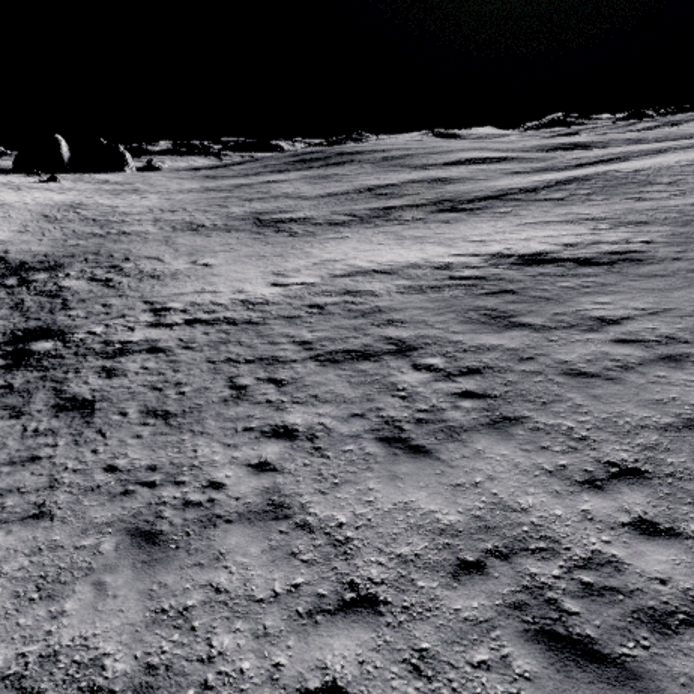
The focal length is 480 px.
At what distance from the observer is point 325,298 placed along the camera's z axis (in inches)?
696

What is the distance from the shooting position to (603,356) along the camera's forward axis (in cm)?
1008

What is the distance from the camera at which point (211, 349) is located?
14.5m

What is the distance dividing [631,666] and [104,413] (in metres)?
10.9

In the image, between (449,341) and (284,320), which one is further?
(284,320)

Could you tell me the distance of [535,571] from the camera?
5718 mm

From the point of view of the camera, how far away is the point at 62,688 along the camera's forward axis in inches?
225

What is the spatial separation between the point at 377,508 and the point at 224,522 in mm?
2283

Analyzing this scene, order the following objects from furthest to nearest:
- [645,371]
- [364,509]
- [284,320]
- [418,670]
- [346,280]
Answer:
[346,280], [284,320], [645,371], [364,509], [418,670]

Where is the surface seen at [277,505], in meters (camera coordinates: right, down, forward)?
(-1.02, 2.35, 7.68)

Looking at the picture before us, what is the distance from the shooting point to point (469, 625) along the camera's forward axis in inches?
210

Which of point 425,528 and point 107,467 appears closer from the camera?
point 425,528

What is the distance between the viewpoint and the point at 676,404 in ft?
26.3

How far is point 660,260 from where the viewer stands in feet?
49.7

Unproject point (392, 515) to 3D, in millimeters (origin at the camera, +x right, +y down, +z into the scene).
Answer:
(677, 2339, 7004)

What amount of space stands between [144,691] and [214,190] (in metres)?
68.1

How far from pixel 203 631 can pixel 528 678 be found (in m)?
3.54

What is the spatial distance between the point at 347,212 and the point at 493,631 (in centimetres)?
3578

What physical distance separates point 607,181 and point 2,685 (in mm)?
36078

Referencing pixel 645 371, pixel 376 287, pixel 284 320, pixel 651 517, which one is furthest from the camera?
pixel 376 287

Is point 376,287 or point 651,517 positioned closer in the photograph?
point 651,517

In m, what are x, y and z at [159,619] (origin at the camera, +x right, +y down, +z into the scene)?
(-2.16, 3.17, 6.24)

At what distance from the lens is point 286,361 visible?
12.8 metres
